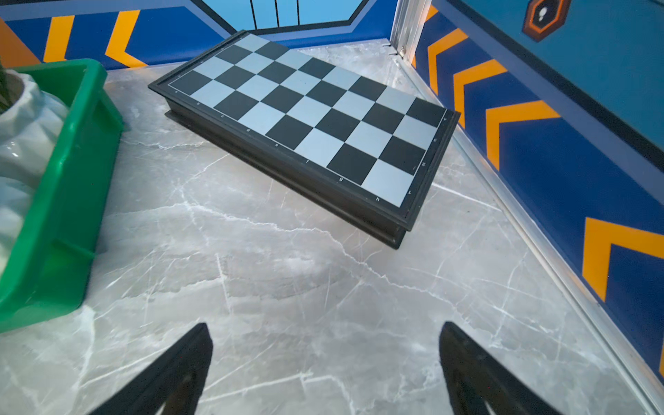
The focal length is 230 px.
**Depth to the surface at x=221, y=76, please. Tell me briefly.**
The surface at x=221, y=76 is at a depth of 11.0 inches.

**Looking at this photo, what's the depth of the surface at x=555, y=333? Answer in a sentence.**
The surface at x=555, y=333 appears at a camera distance of 7.1 inches.

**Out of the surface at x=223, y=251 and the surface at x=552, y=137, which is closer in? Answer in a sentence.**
From the camera's viewpoint, the closer of the surface at x=223, y=251 and the surface at x=552, y=137 is the surface at x=223, y=251.

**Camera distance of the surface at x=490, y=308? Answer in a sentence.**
From the viewpoint of this photo, the surface at x=490, y=308 is 7.5 inches away.

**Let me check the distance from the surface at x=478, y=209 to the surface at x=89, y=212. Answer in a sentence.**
The distance from the surface at x=478, y=209 to the surface at x=89, y=212 is 14.4 inches.

